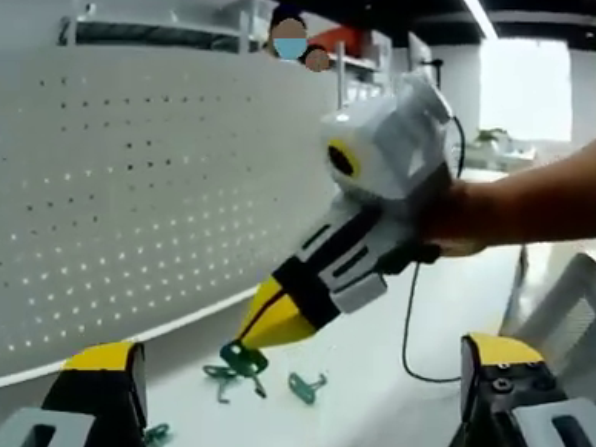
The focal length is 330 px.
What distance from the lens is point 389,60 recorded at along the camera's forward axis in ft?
15.720

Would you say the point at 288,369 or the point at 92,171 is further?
the point at 288,369

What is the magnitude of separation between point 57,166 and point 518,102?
223.39 inches

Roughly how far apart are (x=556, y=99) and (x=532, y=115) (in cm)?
53.6

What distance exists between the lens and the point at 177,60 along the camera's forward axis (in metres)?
0.345

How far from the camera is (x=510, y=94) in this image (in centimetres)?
414.5

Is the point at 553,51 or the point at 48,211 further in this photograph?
the point at 553,51

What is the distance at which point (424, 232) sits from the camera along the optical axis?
201 millimetres

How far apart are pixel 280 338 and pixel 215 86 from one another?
1.101 ft

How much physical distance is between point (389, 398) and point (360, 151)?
0.273 m

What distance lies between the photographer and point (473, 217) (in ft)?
0.675

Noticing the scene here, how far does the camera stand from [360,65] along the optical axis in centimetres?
408.3

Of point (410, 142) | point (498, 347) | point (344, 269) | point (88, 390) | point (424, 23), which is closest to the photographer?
point (88, 390)

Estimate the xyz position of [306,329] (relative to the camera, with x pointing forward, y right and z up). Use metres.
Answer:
(0.194, 0.005, -0.065)

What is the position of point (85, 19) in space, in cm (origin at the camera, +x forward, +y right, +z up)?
(147.7, -140.6, 128.5)

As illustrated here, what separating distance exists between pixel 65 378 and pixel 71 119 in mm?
309

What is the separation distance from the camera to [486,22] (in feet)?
11.542

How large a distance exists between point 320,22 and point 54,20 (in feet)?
11.180

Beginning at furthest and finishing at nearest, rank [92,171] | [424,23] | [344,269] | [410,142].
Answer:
[424,23] → [92,171] → [344,269] → [410,142]

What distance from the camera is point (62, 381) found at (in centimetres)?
6.6

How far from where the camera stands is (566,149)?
3654mm

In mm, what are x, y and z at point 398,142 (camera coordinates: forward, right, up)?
(168, 55, 43)

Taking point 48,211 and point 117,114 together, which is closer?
point 48,211
